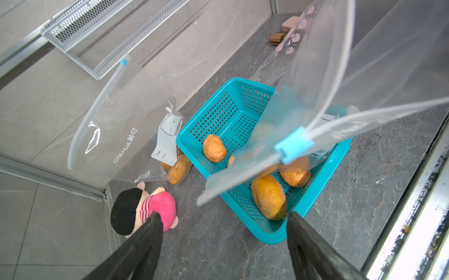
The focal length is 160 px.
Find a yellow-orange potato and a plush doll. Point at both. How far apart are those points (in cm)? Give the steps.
Yellow-orange potato: pixel (214, 149), depth ≈ 43.5 cm
Plush doll: pixel (134, 204), depth ≈ 42.0 cm
Gap in the image plane ≈ 25.3 cm
Depth gap = 43.5 - 42.0 = 1.5 cm
Straight-line distance = √(gap in the image plane² + depth gap²) = √(25.3² + 1.5²) = 25.3 cm
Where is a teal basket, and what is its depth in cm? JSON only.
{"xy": [228, 116], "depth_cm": 51.7}
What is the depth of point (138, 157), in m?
0.332
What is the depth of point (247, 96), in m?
0.475
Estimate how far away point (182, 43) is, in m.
0.648
